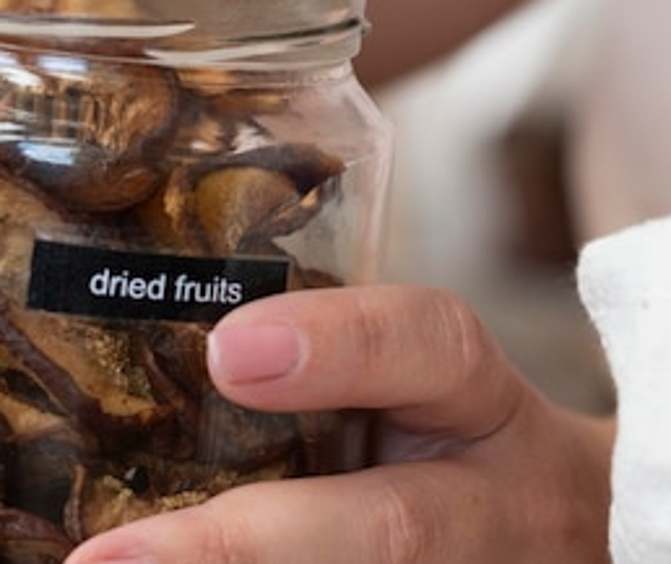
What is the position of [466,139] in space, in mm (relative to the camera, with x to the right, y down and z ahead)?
(171, -187, 2953)

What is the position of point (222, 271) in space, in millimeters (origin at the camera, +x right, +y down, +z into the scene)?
(-24, -2, 476)

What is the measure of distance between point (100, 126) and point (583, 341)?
67 cm

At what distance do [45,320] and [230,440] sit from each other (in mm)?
56

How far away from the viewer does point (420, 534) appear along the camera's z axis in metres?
0.52

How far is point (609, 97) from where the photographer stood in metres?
1.20

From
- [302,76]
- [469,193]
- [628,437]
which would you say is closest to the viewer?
[628,437]

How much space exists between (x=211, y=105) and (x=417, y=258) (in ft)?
3.75

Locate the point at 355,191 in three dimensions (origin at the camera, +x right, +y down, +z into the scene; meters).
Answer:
(0.00, -0.02, 0.53)

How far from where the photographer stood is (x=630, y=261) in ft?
1.43

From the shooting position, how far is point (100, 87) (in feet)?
1.57

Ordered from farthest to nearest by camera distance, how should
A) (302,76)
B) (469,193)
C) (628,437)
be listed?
(469,193) → (302,76) → (628,437)

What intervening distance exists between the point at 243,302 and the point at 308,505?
2.0 inches

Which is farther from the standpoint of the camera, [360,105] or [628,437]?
[360,105]

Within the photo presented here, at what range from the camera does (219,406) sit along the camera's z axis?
48 centimetres

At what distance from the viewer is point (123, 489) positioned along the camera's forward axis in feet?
1.58

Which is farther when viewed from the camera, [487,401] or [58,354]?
[487,401]

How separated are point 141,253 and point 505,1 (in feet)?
2.49

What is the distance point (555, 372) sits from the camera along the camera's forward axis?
41.5 inches

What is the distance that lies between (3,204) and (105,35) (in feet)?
0.14

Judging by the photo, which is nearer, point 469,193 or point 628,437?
point 628,437

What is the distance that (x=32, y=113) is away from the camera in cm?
48

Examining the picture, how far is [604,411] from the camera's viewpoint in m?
1.00
